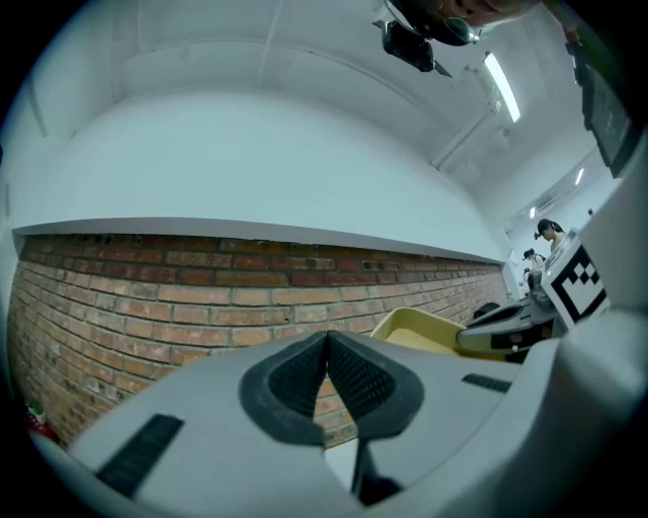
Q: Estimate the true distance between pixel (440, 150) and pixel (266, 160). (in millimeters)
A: 2511 millimeters
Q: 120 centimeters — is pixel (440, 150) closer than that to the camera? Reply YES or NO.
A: NO
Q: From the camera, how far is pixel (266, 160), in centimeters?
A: 47.8 centimeters
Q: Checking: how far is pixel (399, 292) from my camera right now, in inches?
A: 24.5 inches
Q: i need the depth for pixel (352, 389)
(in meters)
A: 0.077 meters
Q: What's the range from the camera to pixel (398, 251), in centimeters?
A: 65.7 centimeters
